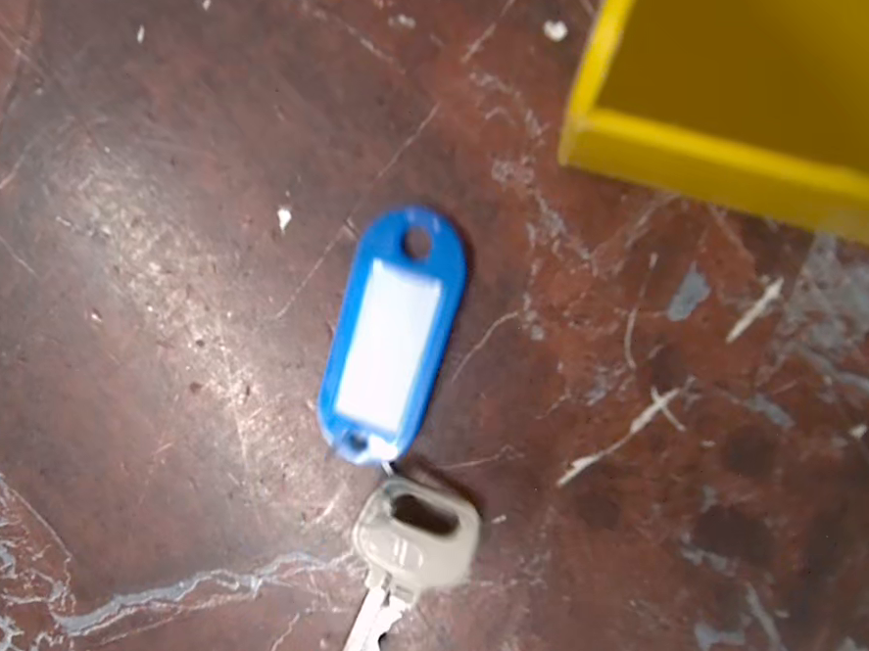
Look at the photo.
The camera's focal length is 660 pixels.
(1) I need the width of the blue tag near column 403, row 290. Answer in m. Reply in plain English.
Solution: The physical width of the blue tag near column 403, row 290 comes out to 0.021 m.
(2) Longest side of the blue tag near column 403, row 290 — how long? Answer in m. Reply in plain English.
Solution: Physically, the blue tag near column 403, row 290 is about 0.050 m in length.
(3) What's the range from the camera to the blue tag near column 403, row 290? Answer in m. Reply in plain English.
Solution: The camera's distance to the blue tag near column 403, row 290 comes out to 0.129 m.
